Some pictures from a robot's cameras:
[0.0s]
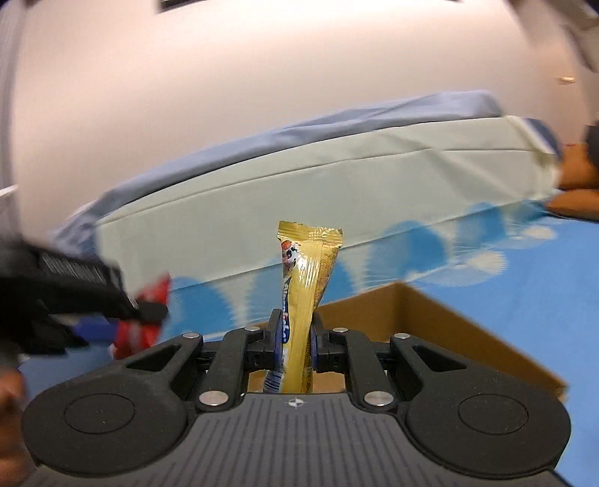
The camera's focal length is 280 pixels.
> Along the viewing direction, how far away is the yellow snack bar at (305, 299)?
12.7 cm
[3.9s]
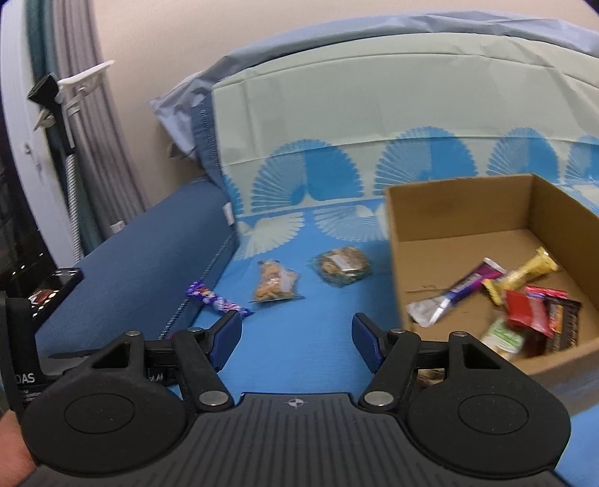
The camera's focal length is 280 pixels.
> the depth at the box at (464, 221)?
40.1 cm
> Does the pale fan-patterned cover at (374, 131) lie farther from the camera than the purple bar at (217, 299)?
yes
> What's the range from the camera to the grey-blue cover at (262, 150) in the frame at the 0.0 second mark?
69.9 cm
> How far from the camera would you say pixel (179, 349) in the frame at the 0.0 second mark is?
8.0 cm
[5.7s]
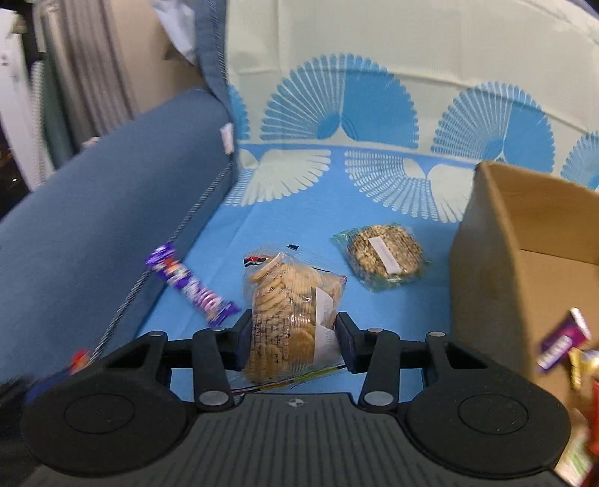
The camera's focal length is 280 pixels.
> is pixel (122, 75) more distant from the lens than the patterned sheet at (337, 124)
yes
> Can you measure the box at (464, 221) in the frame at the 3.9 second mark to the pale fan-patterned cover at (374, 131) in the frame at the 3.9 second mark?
30.6 cm
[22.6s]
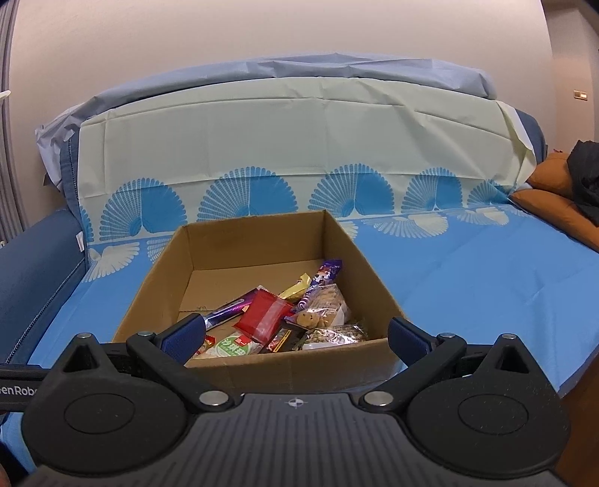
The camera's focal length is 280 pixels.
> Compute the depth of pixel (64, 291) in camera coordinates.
49.4 cm
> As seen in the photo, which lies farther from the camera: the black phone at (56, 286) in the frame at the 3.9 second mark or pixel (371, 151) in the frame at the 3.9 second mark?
pixel (371, 151) in the frame at the 3.9 second mark
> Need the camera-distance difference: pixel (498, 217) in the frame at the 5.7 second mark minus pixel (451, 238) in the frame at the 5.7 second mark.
-15.9 cm
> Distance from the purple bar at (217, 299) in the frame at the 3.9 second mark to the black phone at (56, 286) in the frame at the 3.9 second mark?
25.4 cm
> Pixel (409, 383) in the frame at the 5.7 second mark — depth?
19.8 cm
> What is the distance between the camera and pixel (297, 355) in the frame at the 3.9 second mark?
33.8 cm
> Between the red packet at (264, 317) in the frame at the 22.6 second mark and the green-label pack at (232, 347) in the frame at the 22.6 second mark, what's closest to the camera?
the green-label pack
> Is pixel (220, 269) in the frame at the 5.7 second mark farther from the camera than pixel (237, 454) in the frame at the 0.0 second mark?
yes
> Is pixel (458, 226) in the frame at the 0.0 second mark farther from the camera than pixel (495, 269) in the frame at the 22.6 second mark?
yes
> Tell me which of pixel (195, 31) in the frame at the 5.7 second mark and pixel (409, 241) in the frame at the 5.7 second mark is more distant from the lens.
pixel (195, 31) in the frame at the 5.7 second mark
